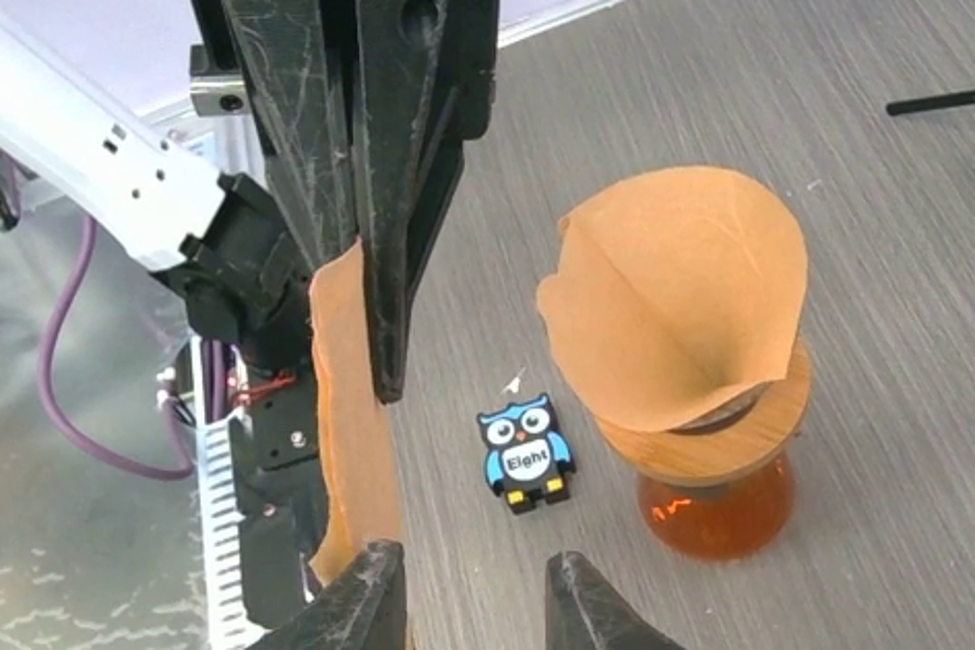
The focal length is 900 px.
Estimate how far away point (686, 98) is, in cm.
66.7
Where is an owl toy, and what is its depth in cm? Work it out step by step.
Location: (529, 463)
Endpoints: (487, 469), (567, 442)
Apparent span = √((567 − 487)² + (469 − 442)²) = 84 px
Real span ≈ 5.2 cm
Distance from the camera = focal length × real span ÷ apparent span = 900 × 5.2 ÷ 84 = 55.7 cm
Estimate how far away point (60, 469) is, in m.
0.67
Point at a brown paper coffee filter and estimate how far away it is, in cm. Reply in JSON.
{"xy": [674, 291], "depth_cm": 39.5}
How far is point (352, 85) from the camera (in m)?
0.19
